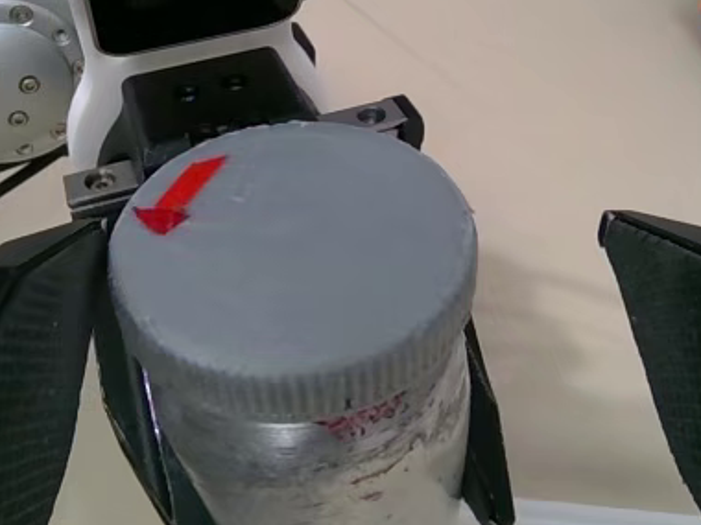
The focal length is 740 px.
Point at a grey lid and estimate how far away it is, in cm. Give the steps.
Pixel: (307, 295)
Edge pixels: (111, 272), (475, 272)
Apparent size = 475 - 111 = 364 px
Real size ~ 4.4 cm
Distance = focal length * real size / apparent size = 740 * 4.4 / 364 = 8.9 cm
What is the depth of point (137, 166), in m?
0.144
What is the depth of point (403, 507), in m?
0.098
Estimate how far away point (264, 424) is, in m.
0.081
